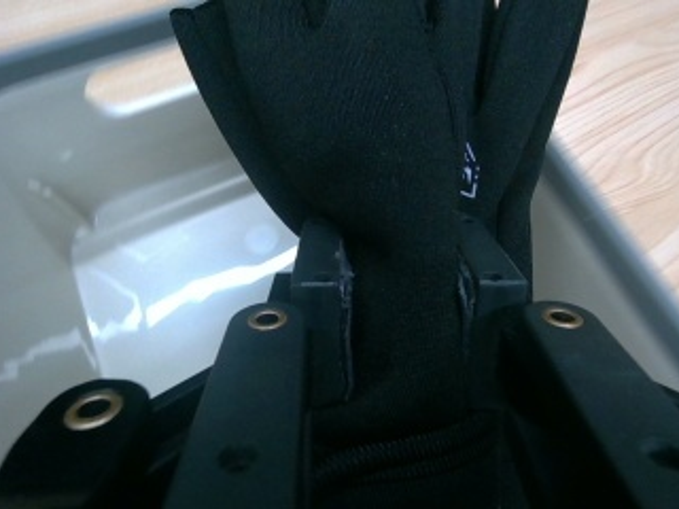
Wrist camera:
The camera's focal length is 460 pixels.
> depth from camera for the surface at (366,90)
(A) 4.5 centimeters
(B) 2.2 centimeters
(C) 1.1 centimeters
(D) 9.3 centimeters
D
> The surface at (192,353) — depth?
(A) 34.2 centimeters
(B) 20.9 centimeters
B
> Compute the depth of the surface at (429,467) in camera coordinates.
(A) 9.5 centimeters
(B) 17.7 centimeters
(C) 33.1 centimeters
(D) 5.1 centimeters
A
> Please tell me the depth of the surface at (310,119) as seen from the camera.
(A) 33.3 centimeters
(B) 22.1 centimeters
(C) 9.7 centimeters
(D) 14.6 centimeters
C
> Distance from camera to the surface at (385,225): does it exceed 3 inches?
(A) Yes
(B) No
A
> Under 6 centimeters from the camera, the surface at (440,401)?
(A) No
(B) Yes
A
